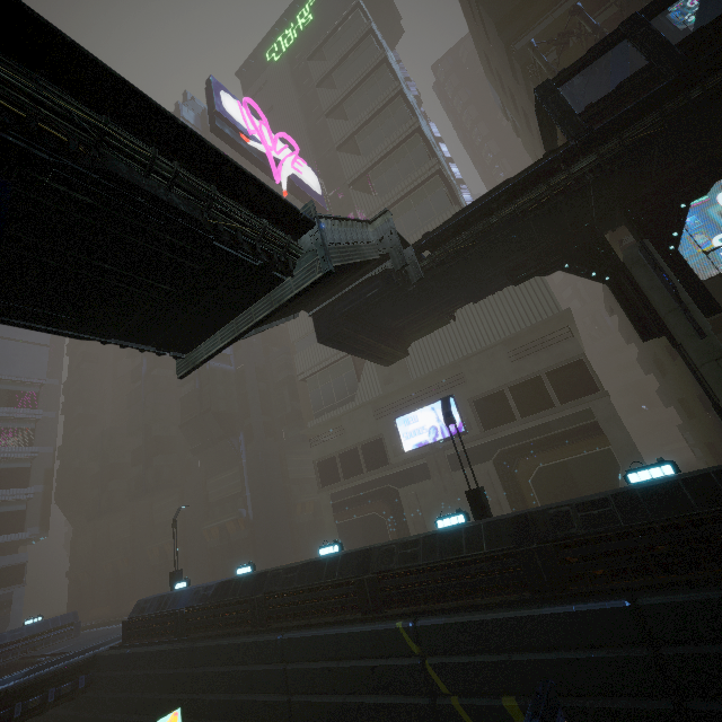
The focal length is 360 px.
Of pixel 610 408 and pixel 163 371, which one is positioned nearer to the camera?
pixel 610 408

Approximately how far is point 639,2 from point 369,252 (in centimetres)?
2648

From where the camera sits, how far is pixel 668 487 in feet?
30.2

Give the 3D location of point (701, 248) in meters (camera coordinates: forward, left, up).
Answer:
(17.03, -16.05, 5.30)

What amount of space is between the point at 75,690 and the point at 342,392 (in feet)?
83.3

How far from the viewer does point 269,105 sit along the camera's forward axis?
51312 mm

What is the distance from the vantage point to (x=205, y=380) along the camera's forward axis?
4044 cm

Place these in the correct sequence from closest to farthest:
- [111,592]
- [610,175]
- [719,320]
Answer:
[610,175] → [719,320] → [111,592]

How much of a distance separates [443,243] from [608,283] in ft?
20.3

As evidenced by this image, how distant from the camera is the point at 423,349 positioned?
29.8m

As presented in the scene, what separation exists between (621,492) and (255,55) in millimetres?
73743

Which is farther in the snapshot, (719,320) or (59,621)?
(59,621)

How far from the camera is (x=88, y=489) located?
189 feet

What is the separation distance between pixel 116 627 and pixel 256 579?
23836mm

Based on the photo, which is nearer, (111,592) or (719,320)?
(719,320)

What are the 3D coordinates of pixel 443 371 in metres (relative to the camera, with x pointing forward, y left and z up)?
(28.70, -6.59, -0.85)

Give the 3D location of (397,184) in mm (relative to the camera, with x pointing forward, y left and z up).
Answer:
(35625, -3618, 17423)

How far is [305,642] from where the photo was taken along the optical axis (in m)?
13.2

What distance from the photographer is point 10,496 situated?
50.2 metres

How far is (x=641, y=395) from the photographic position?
51.6 metres

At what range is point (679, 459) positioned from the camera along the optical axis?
43438mm

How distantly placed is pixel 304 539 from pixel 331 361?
19.0 m

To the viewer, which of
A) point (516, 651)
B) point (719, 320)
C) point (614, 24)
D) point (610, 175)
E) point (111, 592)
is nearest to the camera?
point (516, 651)
